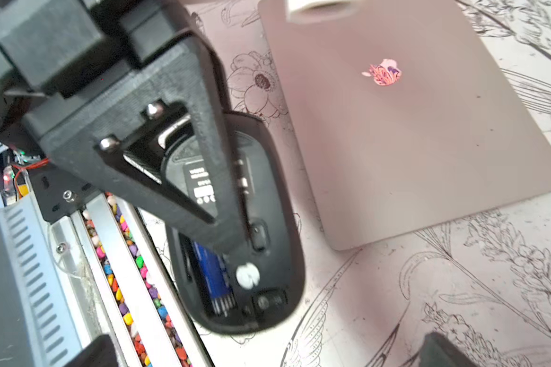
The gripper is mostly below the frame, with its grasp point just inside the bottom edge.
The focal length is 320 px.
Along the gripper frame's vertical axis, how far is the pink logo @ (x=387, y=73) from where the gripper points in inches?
0.8 inches up
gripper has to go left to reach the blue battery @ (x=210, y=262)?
yep
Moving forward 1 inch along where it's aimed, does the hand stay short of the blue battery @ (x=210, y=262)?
yep
